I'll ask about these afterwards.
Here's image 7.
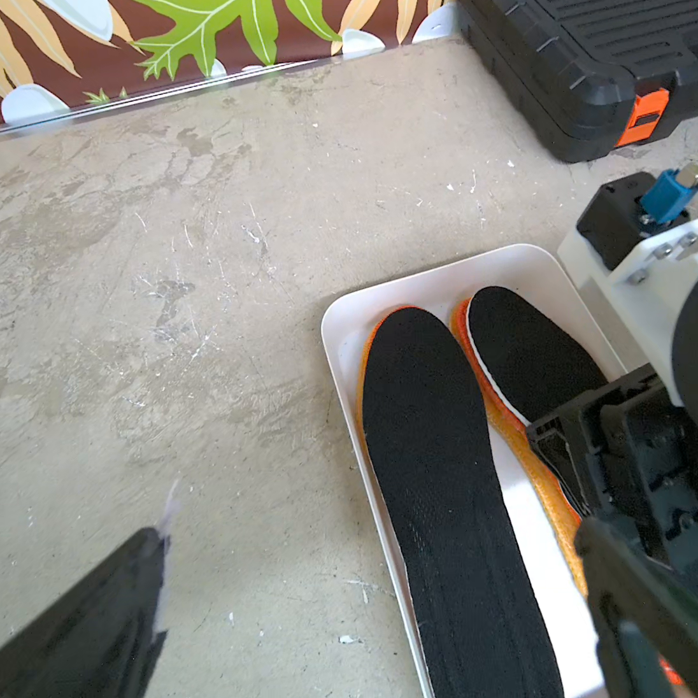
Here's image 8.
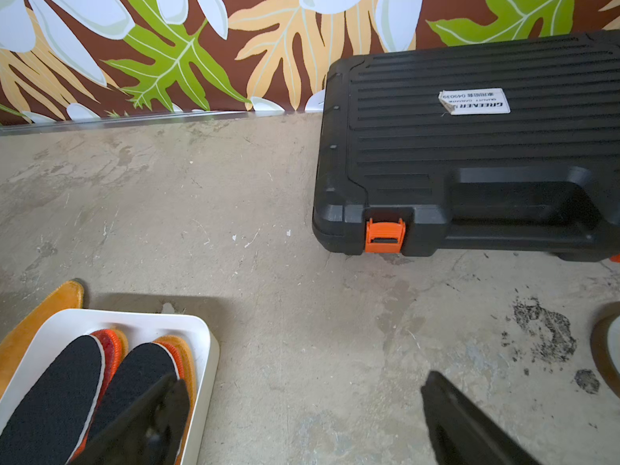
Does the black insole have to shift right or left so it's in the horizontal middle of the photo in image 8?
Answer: right
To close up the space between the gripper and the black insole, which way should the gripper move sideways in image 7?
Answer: right
